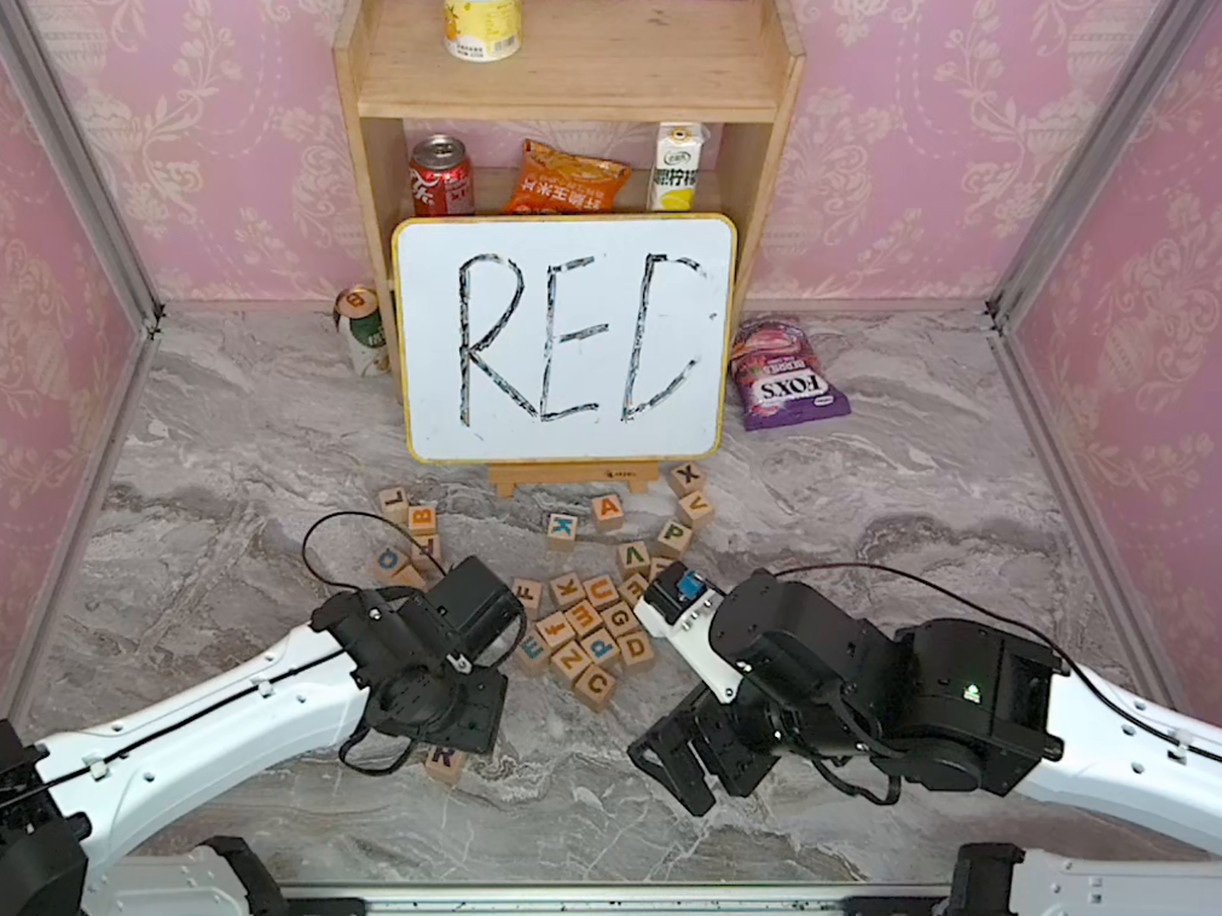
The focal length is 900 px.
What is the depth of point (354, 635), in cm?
57.5
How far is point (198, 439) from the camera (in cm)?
110.0
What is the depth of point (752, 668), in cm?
51.9
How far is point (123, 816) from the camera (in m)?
0.441
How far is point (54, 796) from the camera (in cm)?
43.1
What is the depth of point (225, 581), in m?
0.976
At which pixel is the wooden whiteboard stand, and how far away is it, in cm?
(640, 476), 100.9 cm
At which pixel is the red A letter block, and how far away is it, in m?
(604, 511), 0.994 m
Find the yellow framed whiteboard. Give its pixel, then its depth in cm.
(609, 354), 95.5 cm
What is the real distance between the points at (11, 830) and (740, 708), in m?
0.436
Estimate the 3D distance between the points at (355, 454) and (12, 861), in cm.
68.4
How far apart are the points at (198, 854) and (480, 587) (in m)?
0.275
